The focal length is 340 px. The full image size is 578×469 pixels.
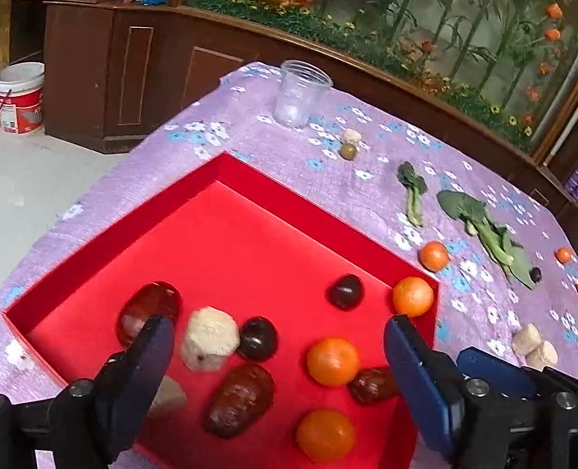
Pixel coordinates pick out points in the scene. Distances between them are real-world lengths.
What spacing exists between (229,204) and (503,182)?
705 mm

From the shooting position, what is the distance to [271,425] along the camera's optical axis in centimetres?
17.7

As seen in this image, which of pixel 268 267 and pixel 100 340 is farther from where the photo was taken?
pixel 268 267

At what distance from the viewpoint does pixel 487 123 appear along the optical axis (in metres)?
1.26

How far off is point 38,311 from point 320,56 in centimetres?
128.9

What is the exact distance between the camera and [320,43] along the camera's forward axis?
117.8 centimetres

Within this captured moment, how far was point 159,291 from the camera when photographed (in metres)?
0.18

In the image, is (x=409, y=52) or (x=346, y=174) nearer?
(x=346, y=174)

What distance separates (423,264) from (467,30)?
1.30 m

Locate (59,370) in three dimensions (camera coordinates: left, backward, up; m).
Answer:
(0.129, -0.145, -0.078)

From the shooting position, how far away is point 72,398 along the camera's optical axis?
0.06m

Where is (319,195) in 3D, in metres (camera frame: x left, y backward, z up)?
(-0.034, -0.372, 0.043)

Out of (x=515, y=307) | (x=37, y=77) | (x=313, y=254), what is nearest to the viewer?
(x=313, y=254)

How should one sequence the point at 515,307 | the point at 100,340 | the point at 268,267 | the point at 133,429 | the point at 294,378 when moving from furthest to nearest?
the point at 515,307
the point at 268,267
the point at 294,378
the point at 100,340
the point at 133,429

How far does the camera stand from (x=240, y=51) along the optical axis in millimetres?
1194

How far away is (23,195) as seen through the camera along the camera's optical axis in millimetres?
1081

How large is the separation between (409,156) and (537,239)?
0.34 metres

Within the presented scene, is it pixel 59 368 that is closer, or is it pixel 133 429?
pixel 133 429

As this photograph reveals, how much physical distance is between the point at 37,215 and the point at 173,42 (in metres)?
0.91

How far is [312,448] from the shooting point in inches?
6.18

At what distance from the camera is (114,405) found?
6.5 cm

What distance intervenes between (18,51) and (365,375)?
2160mm

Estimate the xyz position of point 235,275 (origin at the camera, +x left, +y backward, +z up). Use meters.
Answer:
(0.040, -0.247, -0.031)
